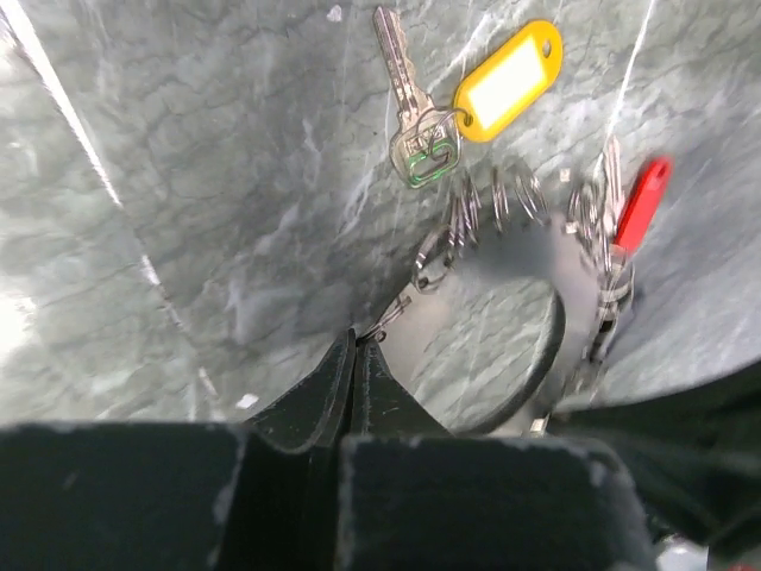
> If the red tag @ 651,184 were pushed directly away from the yellow-tagged key @ 519,71, would it move to the right or left in the image?
right
> If the photo were read like a map with north at the top, which of the yellow-tagged key @ 519,71 or the red tag @ 651,184 would be further south?
the red tag
> If a vertical crop line were drawn between the yellow-tagged key @ 519,71 and the red tag @ 651,184, which side, left or right, should you keep to retain the red tag @ 651,184?
right
